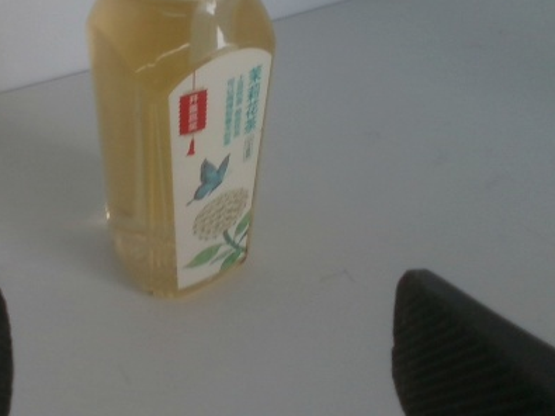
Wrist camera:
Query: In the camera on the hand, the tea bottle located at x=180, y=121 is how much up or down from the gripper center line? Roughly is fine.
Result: From the hand camera's perspective, the tea bottle located at x=180, y=121 is offset from the gripper centerline by 4 millimeters up.
